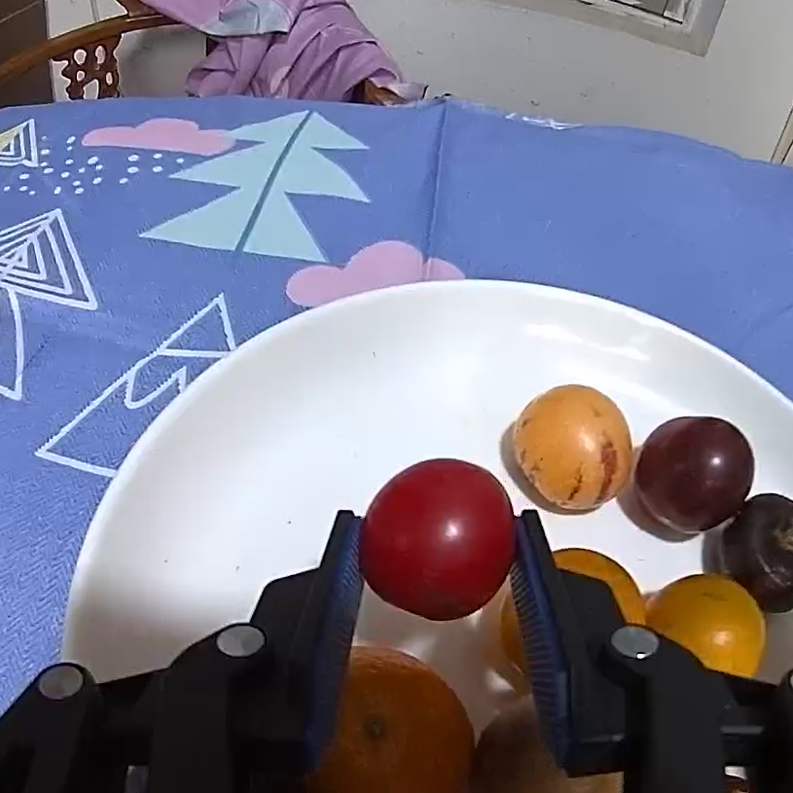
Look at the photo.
Question: In image coordinates, is the white plate @ column 297, row 423 located right or left of the small red fruit @ column 437, row 536?
Answer: left

Question: Camera-relative depth: does the small red fruit @ column 437, row 536 move closer or farther to get to the white plate @ column 297, row 423?
Answer: farther

Question: The gripper's maximum opening is 7 cm. Is the small red fruit @ column 437, row 536 too wide to go between the fingers? Write 1 for yes and 0 for no.
Answer: 0

